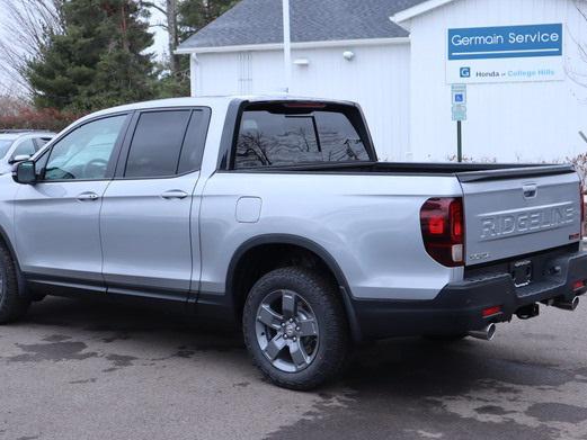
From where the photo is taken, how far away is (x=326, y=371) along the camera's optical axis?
5306 millimetres

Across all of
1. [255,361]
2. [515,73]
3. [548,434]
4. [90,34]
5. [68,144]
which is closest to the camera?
[548,434]

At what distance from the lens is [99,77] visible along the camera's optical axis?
37785mm

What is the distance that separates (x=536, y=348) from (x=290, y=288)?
7.38 ft

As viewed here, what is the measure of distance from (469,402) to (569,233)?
1392 mm

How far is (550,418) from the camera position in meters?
5.00

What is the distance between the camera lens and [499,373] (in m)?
5.95

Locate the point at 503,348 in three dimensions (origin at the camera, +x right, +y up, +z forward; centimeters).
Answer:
(157, -97, 661)

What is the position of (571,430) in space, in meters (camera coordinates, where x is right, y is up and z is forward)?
(1.51, -1.14, 4.79)

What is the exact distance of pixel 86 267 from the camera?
21.5 feet

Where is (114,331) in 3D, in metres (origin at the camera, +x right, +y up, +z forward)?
(-1.49, -0.93, 7.21)

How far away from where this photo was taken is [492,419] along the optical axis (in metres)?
4.99

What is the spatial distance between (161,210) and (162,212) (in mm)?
14

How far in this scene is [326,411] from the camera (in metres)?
5.13

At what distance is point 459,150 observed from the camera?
15.9m

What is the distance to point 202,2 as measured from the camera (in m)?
41.1

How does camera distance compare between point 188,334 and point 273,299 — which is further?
point 188,334

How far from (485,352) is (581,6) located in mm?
14876

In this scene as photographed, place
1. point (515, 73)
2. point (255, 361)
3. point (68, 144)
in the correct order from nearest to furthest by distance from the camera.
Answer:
point (255, 361)
point (68, 144)
point (515, 73)

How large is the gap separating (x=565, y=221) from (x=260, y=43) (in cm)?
1869

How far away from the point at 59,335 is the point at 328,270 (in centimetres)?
274

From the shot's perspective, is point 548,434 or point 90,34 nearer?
point 548,434
